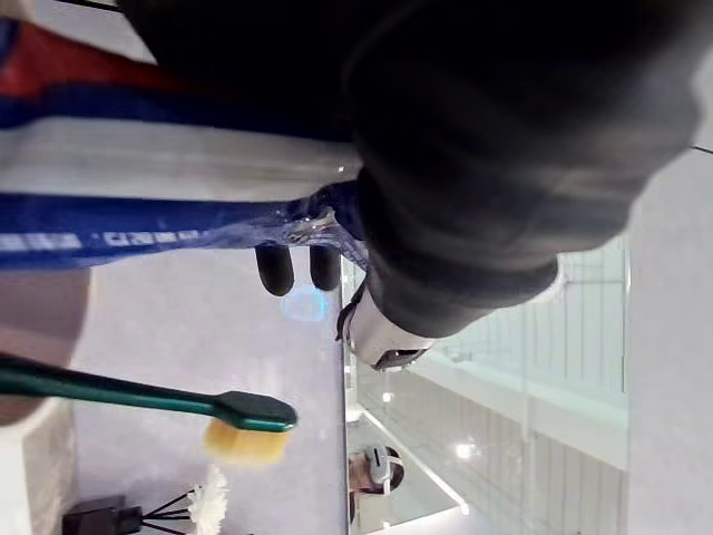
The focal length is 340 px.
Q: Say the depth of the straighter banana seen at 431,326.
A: I can't find the straighter banana in this picture.
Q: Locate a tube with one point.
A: 145,217
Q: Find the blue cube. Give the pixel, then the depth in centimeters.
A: This photo doesn't show any blue cube.
